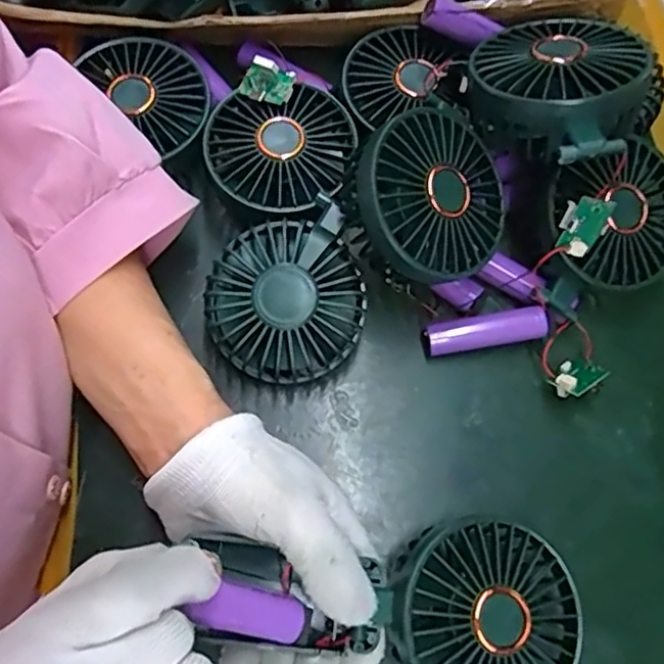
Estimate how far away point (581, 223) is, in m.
0.322
